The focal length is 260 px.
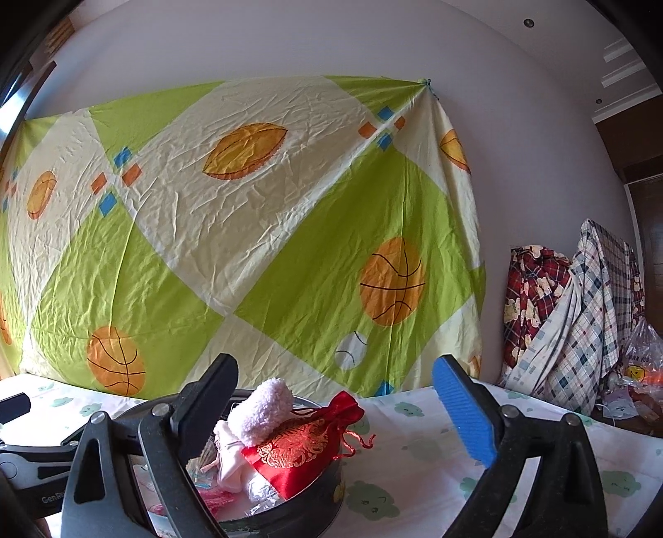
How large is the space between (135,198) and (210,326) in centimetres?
27.8

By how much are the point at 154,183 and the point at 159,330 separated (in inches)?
10.32

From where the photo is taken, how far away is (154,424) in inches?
2.19

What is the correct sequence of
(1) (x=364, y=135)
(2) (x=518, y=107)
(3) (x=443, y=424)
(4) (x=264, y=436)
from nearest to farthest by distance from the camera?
(4) (x=264, y=436) → (3) (x=443, y=424) → (1) (x=364, y=135) → (2) (x=518, y=107)

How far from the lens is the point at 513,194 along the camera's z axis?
1.914 ft

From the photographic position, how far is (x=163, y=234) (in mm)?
354

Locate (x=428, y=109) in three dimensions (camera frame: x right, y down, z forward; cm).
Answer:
(24.2, -45.2, 50.8)

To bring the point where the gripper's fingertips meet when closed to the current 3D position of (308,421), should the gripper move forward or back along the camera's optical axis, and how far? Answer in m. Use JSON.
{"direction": "forward", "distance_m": 0.075}

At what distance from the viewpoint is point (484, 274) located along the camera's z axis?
1.609 feet

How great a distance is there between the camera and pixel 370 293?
0.461 meters

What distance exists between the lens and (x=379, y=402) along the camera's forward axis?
42.6 centimetres

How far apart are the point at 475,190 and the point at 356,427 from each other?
592 millimetres

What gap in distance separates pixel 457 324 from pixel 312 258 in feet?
1.030

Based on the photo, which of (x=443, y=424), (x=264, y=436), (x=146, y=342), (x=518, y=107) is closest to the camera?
(x=264, y=436)

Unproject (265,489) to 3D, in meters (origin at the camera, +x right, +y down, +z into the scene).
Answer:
(-0.058, 0.172, 0.157)

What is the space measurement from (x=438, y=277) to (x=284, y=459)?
0.437 metres

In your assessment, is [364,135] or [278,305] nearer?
[278,305]

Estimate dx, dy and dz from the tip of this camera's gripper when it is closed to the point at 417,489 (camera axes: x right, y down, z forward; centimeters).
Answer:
(8.5, 17.6, 6.1)

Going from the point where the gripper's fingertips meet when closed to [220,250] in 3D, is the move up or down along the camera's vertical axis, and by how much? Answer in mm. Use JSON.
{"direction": "up", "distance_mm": 92}

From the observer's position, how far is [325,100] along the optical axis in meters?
0.437

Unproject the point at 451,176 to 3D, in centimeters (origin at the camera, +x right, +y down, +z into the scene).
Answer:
(26.9, -25.1, 50.3)

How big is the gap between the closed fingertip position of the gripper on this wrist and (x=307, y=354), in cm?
32.9

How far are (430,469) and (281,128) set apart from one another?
585 millimetres

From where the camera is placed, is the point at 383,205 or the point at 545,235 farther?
the point at 545,235

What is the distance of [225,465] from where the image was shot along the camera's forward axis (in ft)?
0.601

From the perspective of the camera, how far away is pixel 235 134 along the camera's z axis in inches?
15.31

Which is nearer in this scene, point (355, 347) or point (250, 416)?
point (250, 416)
